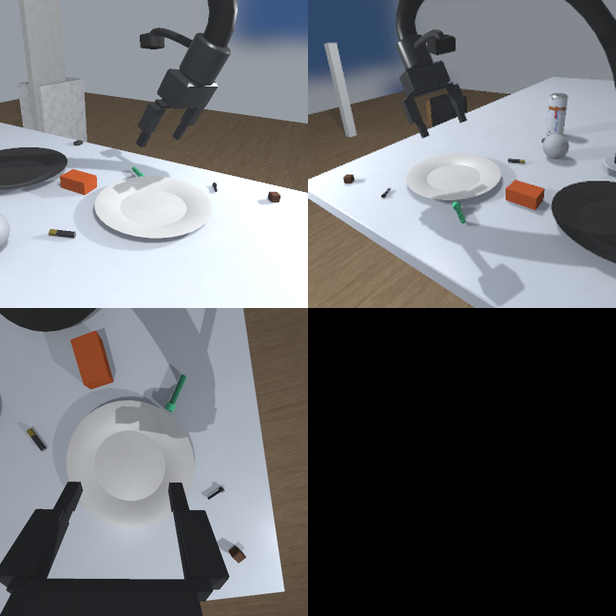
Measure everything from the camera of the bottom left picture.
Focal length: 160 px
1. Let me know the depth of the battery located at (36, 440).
approximately 28.4 cm
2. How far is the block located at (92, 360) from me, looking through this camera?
approximately 24.2 cm
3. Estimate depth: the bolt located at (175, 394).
approximately 26.3 cm
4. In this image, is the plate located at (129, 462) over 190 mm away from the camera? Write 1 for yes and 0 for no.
1
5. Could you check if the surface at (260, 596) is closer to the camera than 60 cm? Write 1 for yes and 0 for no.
0
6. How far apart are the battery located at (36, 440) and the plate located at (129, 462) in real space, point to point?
approximately 17.4 cm
